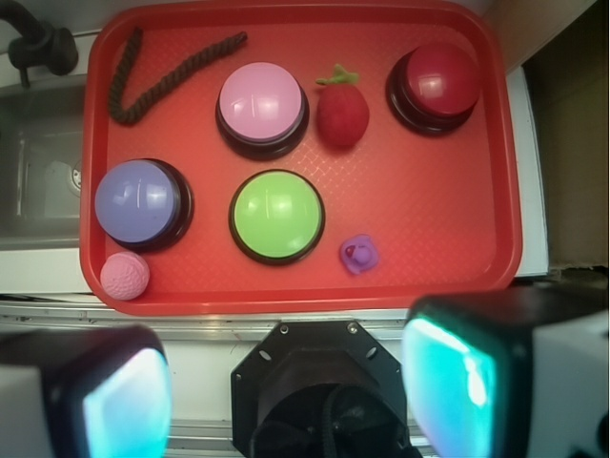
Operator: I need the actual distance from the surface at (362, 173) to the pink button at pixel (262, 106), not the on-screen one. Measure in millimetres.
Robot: Around 111 millimeters.
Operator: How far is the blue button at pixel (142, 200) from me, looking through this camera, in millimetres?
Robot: It's roughly 253 millimeters from the lens.
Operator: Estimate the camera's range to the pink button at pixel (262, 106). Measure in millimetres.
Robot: That's 268 millimeters.
